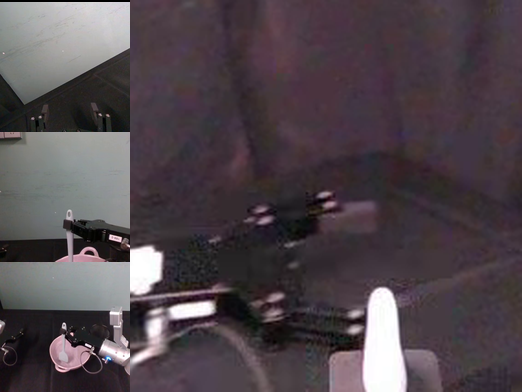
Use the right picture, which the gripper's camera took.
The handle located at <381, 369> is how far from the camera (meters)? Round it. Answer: 0.15 meters.
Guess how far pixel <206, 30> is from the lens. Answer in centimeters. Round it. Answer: 81 centimeters.
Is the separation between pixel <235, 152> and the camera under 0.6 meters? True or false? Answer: False.
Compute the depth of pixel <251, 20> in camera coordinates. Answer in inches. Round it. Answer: 32 inches.
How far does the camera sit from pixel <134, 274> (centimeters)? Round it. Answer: 40 centimeters.
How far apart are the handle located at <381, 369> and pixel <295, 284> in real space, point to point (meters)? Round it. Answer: 0.25 meters.
